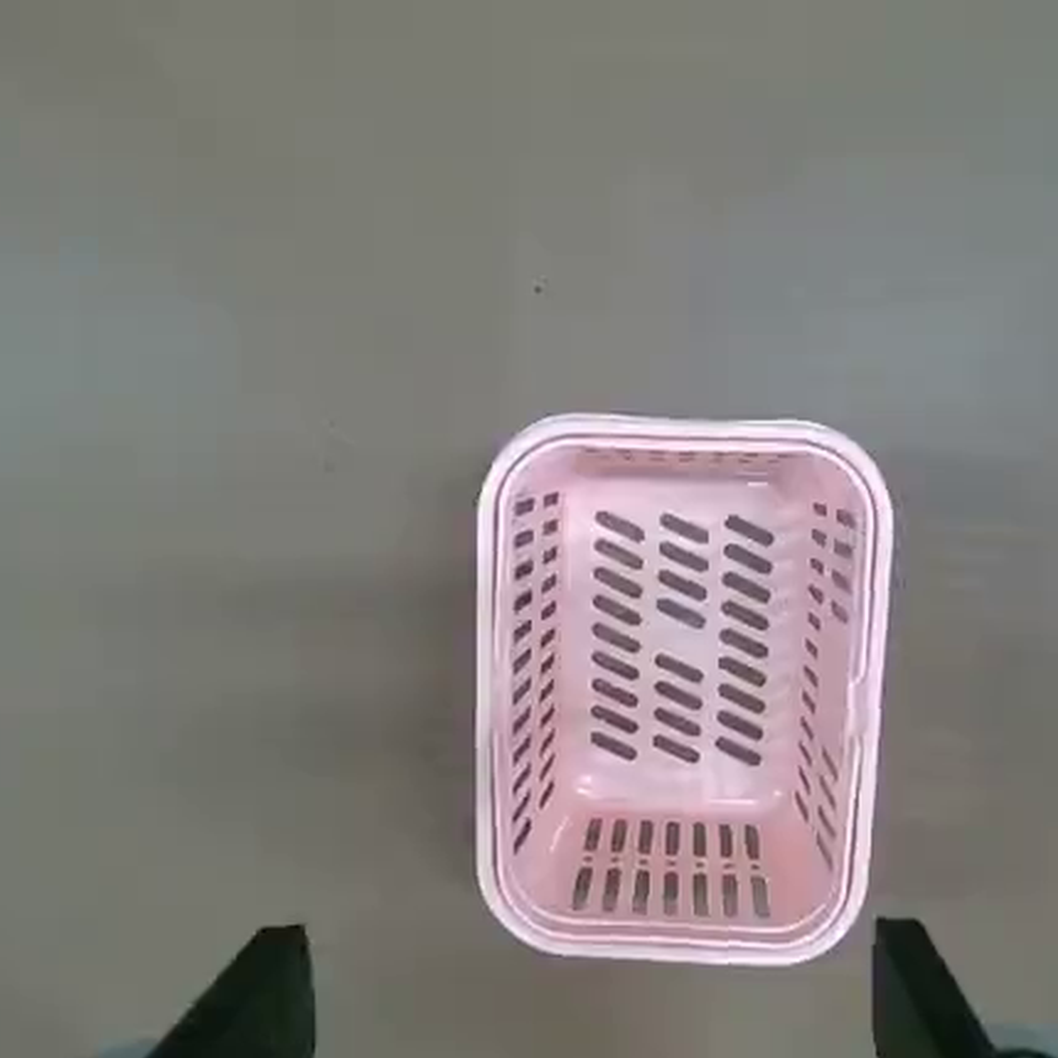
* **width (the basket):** 19.6 cm
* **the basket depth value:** 61.0 cm
